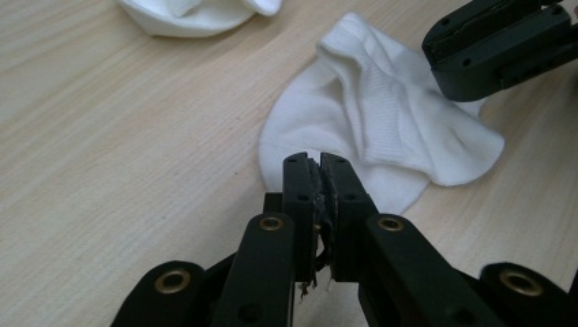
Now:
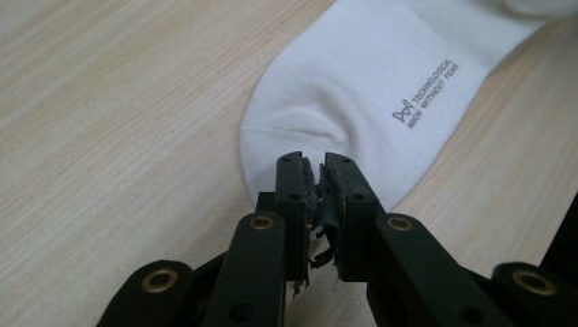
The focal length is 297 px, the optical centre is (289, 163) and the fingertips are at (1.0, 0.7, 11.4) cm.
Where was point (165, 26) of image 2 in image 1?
[160, 107]
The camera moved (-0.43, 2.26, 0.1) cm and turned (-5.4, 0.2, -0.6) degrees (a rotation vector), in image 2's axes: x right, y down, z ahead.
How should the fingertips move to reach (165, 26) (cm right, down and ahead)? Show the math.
Same point in image 1: (160, 107)
Lens distortion: small
Corrected for the turn = (160, 107) rotated by (5.4, -0.2, 0.6) degrees = (157, 76)
Disparity in y = 76 - 26 = 50 px
Pixels from centre = 76 - 163 = -87 px
Depth = (focal length · move down - pixels from centre · move ahead) / disparity = (297 · 2.26 - (-87) · 0.1) / 50 = (671.22 - (-8.7)) / 50 = 679.92 / 50 = 13.6 cm
Right of the camera = (x - centre x) · depth / focal length = (165 - 289) · 13.6 / 297 = -5.7 cm
Down from the camera = (y - centre y) · depth / focal length = (26 - 163) · 13.6 / 297 = -6.3 cm
From the fingertips = (right, down, depth) - fingertips = (-5.7, -6.3, 13.6) - (1.0, 0.7, 11.4) = (-6.7, -7.0, 2.2) cm
Would the fingertips close on that exact spot? no
